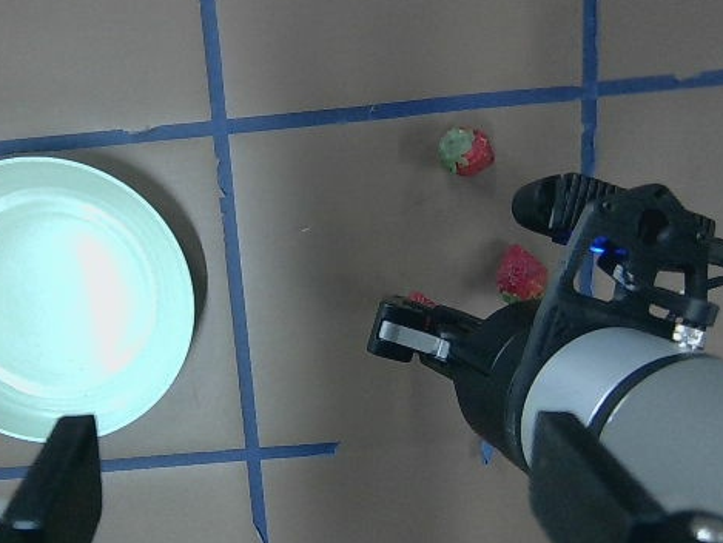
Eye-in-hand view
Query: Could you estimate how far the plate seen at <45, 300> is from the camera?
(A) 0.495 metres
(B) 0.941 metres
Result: A
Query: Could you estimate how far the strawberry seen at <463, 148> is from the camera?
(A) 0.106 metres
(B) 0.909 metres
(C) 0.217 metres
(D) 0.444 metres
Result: D
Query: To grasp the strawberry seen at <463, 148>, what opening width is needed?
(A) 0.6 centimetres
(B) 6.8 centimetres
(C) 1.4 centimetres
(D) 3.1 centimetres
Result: D
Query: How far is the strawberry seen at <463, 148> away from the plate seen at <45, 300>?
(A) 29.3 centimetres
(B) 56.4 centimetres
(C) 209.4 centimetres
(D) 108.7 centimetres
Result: A
